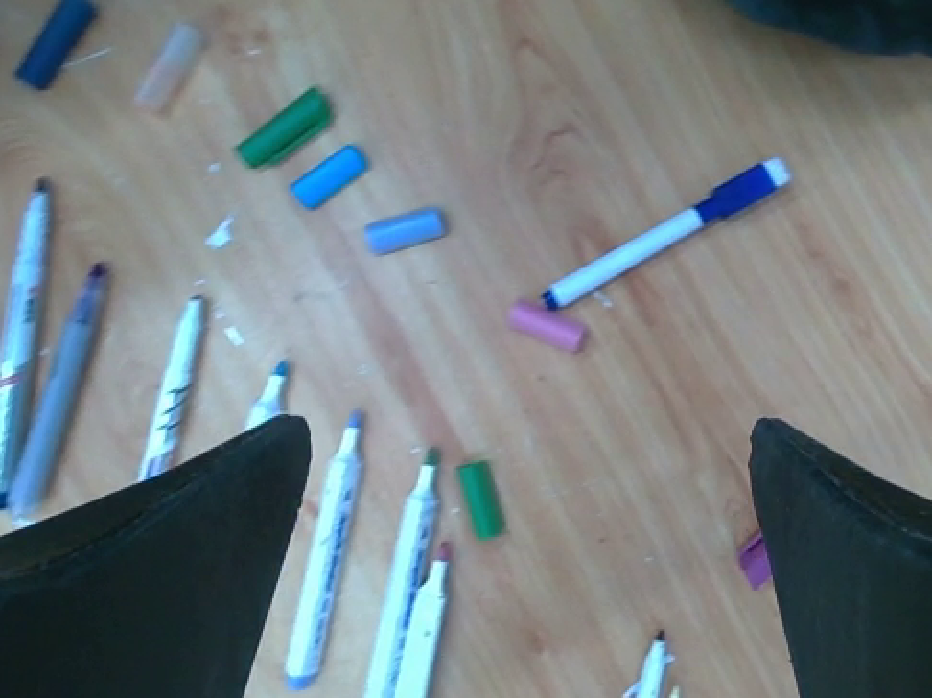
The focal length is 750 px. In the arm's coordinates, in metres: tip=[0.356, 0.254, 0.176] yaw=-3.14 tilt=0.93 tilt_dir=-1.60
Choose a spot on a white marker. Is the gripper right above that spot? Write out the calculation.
White marker: at (420, 503)
Going straight down, the gripper lands at: (528, 410)
Offset right in the picture ≈ -0.042 m
Offset up in the picture ≈ -0.037 m
Picture right, in the arm's axes = (cos(yaw), sin(yaw)) = (cos(-3.14), sin(-3.14)) = (-1.000, -0.002)
Picture up, in the arm's axes = (-sin(yaw), cos(yaw)) = (0.002, -1.000)
Move = offset right × picture right + offset up × picture up = -0.042 × (-1.000, -0.002) + (-0.037) × (0.002, -1.000) = (0.042, 0.037) m
Target = tip + move = (0.356, 0.254) + (0.042, 0.037) = (0.398, 0.291) m
Distance to move = √(0.042² + 0.037²) = 0.056 m
Lined up (within 0.02 m)? 0.056 ≥ 0.02, so no
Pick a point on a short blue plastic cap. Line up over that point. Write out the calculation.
Short blue plastic cap: at (392, 234)
Going straight down, the gripper lands at: (528, 410)
Offset right in the picture ≈ -0.055 m
Offset up in the picture ≈ 0.070 m
Picture right, in the arm's axes = (cos(yaw), sin(yaw)) = (cos(-3.14), sin(-3.14)) = (-1.000, -0.002)
Picture up, in the arm's axes = (-sin(yaw), cos(yaw)) = (0.002, -1.000)
Move = offset right × picture right + offset up × picture up = -0.055 × (-1.000, -0.002) + 0.070 × (0.002, -1.000) = (0.055, -0.070) m
Target = tip + move = (0.356, 0.254) + (0.055, -0.070) = (0.411, 0.184) m
Distance to move = √(0.055² + (-0.070)²) = 0.089 m
Lined up already (within 0.02 m)? 0.089 ≥ 0.02, so no
